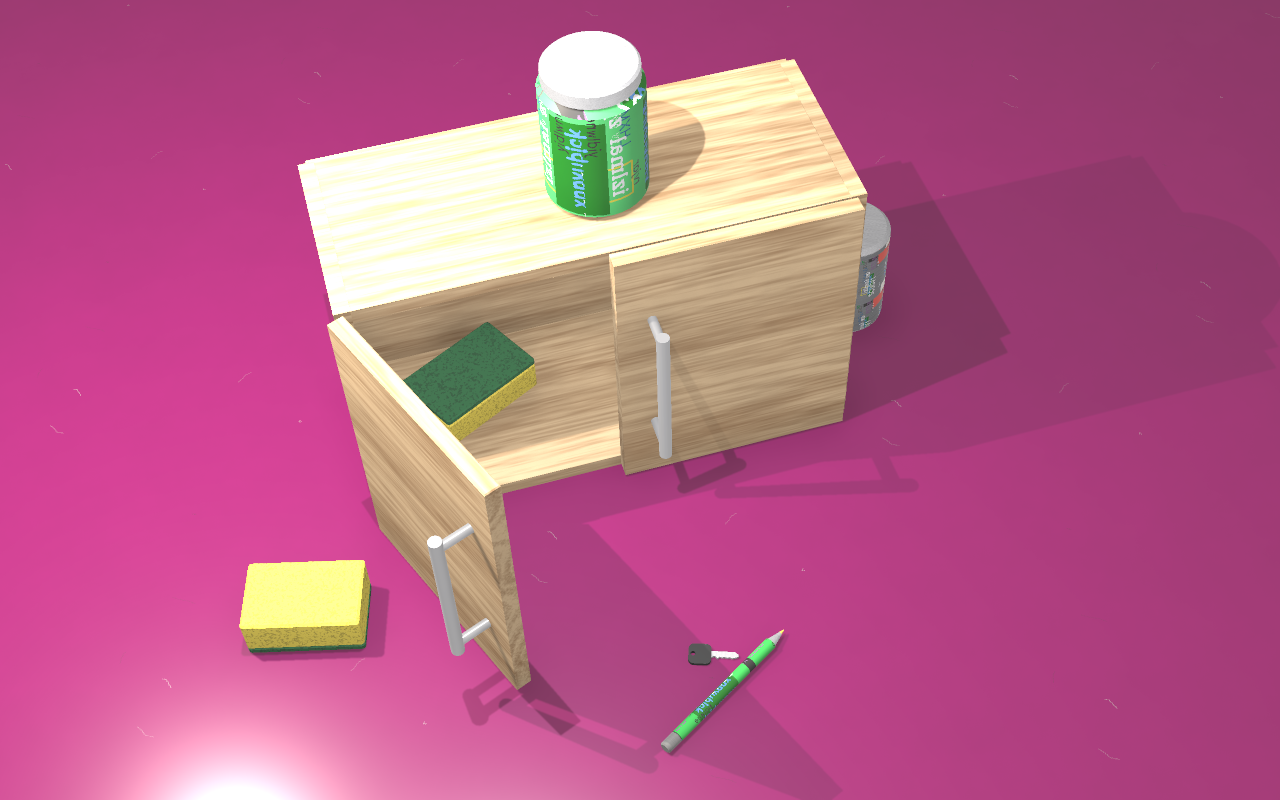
Prompt: How far is the spot at pixel 666,110 from me, looking through this camera (meters)? A rough figure will do.
Response: 1.4

Prompt: distance from camera to the sponge at 474,379 (meters)? A rough figure will do.
Response: 1.5

Prompt: How far is the key at 706,654 from where the picture was taken (meters)? A rough figure will do.
Response: 1.4

Prompt: depth check: the spot at pixel 571,368 vs the jar at 593,123, which is farther
Response: spot at pixel 571,368

Prompt: Which is farther away in this picture, the spot at pixel 807,654 or the spot at pixel 1201,204?
Response: spot at pixel 1201,204

Prompt: Range to the spot at pixel 106,644 (meters)? A rough figure will do.
Response: 1.4

